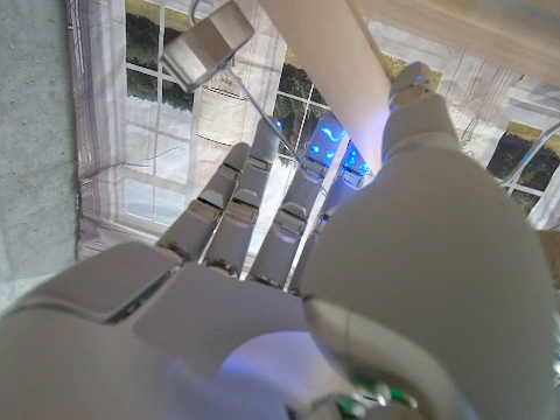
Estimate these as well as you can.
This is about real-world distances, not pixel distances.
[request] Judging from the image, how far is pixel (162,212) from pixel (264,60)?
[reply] My estimate is 47.5 centimeters.
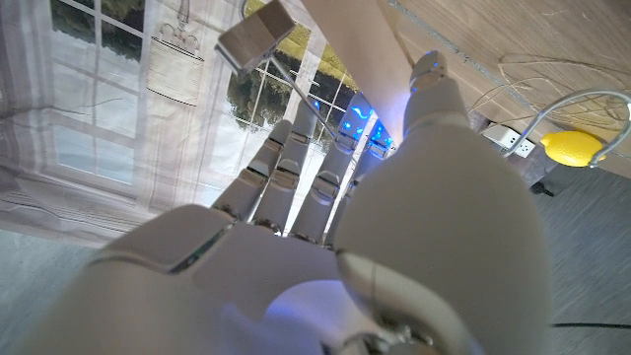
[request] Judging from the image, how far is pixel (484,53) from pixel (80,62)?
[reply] My estimate is 80.8 centimeters.
